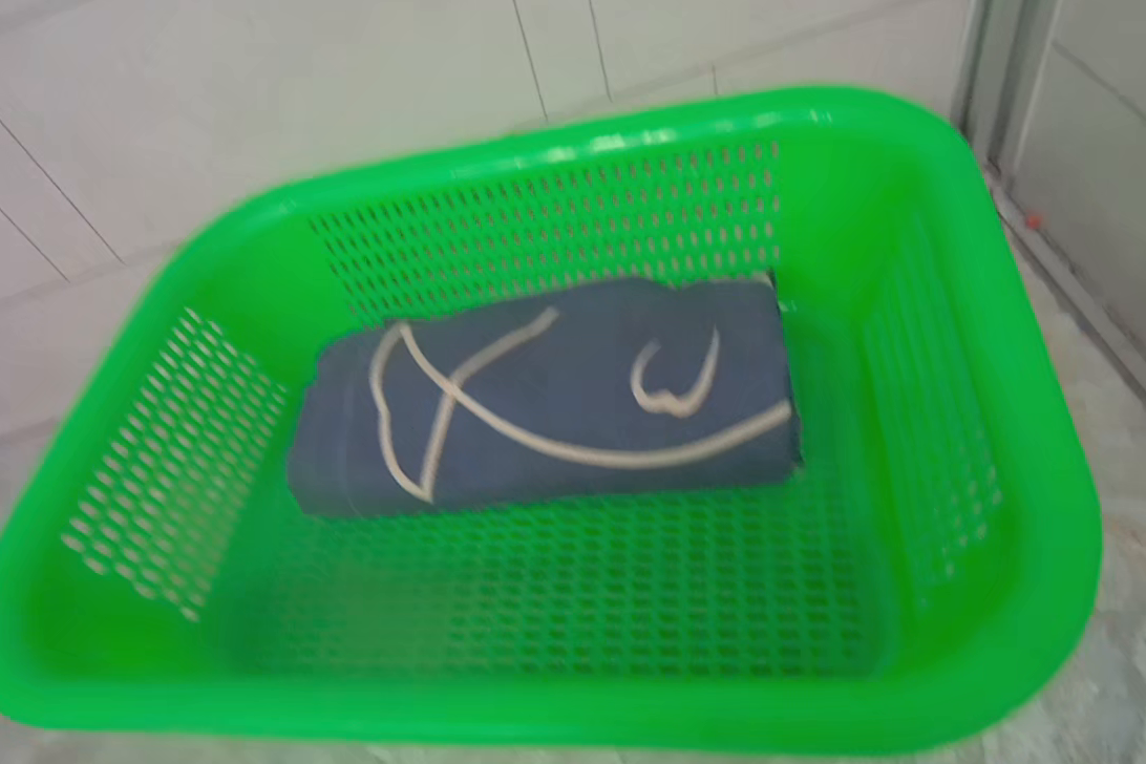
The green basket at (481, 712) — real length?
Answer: about 0.384 m
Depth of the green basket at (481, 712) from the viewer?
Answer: about 0.201 m
